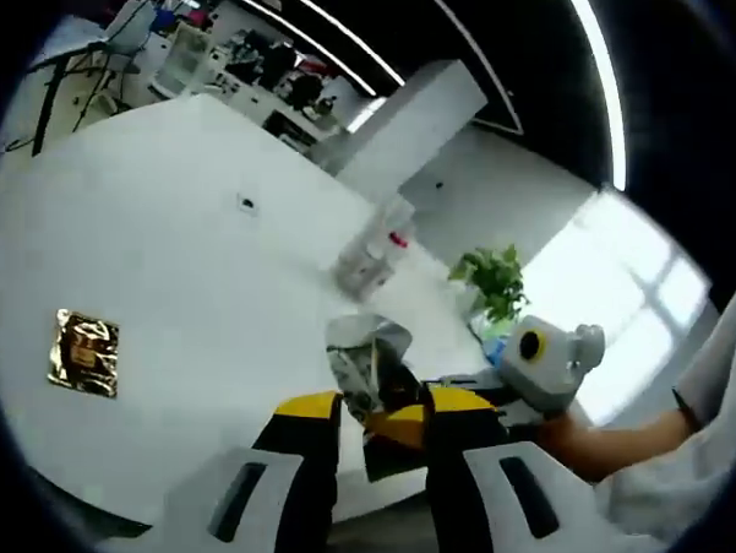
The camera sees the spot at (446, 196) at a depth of 310cm.
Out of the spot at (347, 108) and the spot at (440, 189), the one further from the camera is the spot at (347, 108).
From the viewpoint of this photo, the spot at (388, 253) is 45cm away.
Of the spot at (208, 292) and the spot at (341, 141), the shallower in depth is the spot at (208, 292).
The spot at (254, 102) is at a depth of 170cm.
